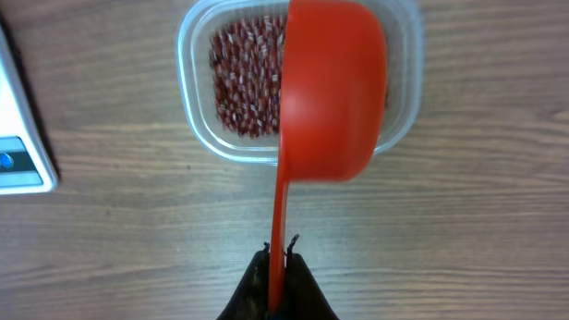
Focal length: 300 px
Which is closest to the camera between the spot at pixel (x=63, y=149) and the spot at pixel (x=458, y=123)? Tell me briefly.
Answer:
Pretty sure it's the spot at pixel (x=458, y=123).
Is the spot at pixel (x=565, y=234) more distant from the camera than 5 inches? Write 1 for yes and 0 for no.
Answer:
1
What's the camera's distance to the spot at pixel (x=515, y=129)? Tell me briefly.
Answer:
Close to 10.4 inches.
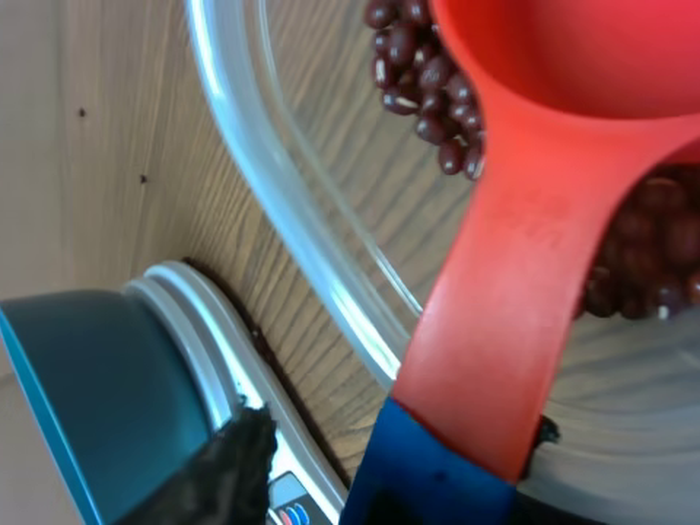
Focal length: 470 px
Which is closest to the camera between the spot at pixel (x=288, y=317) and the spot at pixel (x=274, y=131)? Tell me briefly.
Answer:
Pretty sure it's the spot at pixel (x=274, y=131).
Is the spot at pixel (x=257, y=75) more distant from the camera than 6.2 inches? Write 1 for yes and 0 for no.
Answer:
1
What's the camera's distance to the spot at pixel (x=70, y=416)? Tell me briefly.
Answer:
Close to 8.3 inches.
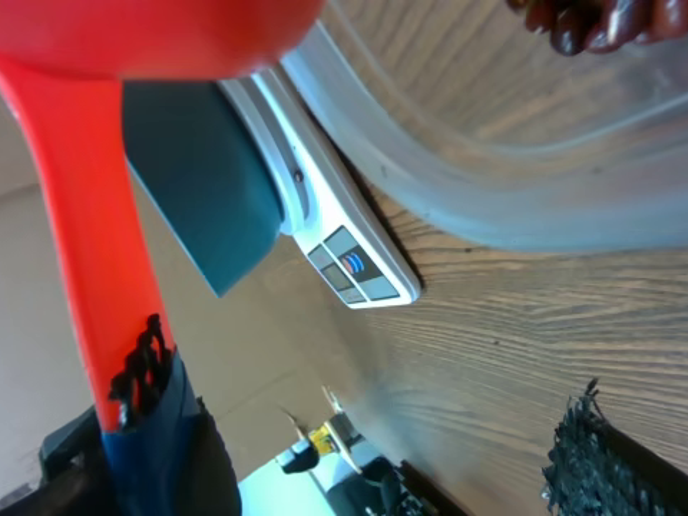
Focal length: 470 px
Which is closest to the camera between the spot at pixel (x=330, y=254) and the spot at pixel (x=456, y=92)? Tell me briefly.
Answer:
Pretty sure it's the spot at pixel (x=456, y=92).
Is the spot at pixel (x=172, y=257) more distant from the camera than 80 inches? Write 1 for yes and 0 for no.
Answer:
0
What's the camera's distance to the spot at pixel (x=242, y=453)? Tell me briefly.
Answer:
Close to 42.8 inches.
